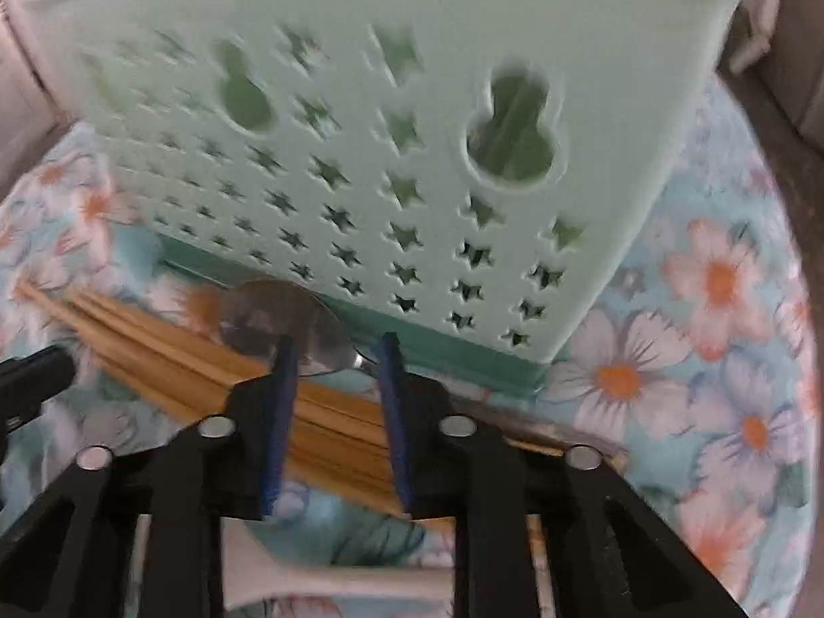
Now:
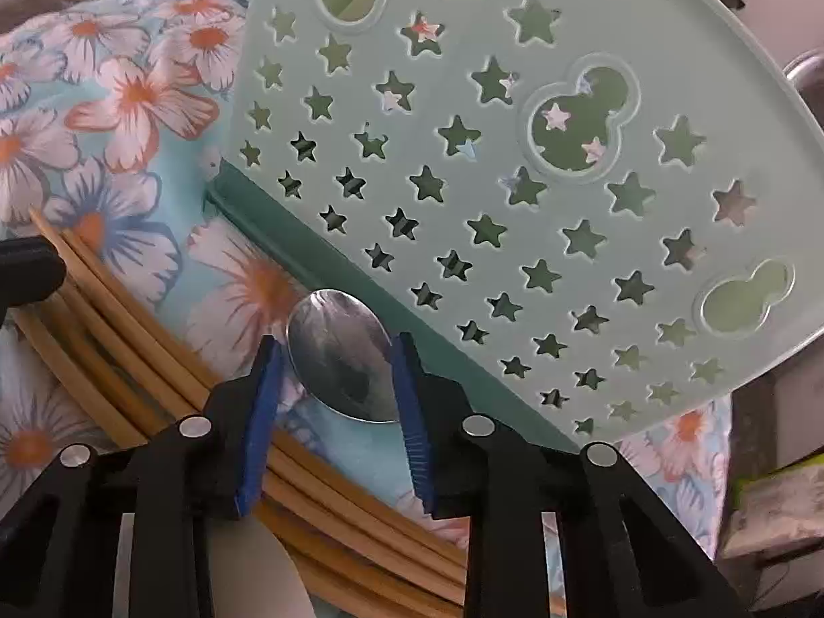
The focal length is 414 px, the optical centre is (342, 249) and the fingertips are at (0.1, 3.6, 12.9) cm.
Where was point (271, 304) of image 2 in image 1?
[206, 323]
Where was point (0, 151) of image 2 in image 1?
[20, 293]
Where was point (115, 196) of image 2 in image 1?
[99, 286]
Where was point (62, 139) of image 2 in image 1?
[57, 266]
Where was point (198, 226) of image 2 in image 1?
[150, 287]
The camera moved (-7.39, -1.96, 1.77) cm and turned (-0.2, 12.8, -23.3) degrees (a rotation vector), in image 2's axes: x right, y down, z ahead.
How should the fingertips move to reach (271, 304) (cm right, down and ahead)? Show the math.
In image 1: (206, 323)
Lens distortion: small
With the camera's turn undone = (206, 323) rotated by (0.2, -12.8, 23.3) degrees = (75, 243)
Shift in x = 75 - 271 = -196 px
Pixels from centre = 75 - 342 = -267 px
Depth = (focal length × move right - pixels from centre × move ahead) / shift = (414 × (-7.39) - (-267) × 1.77) / (-196) = (-3059.46 - (-472.59)) / (-196) = -2586.87 / (-196) = 13.2 cm
Right of the camera = (x - centre x) × depth / focal length = (271 - 342) × 13.2 / 414 = -2.3 cm
Down from the camera = (y - centre y) × depth / focal length = (304 - 249) × 13.2 / 414 = 1.8 cm
From the fingertips = (right, down, depth) - fingertips = (-2.3, 1.8, 13.2) - (0.1, 3.6, 12.9) = (-2.4, -1.8, 0.3) cm
Between the fingers? maybe
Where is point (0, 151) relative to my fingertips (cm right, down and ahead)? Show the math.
In image 1: (20, 293)
Lens distortion: too large to triangulate
Depth ≈ 12.1 cm
Right of the camera ≈ -13.9 cm
Down from the camera ≈ -4.0 cm
From the fingertips = (right, down, depth) - fingertips = (-13.9, -4.0, 12.1) - (0.1, 3.6, 12.9) = (-14.0, -7.6, -0.8) cm
Between the fingers? no
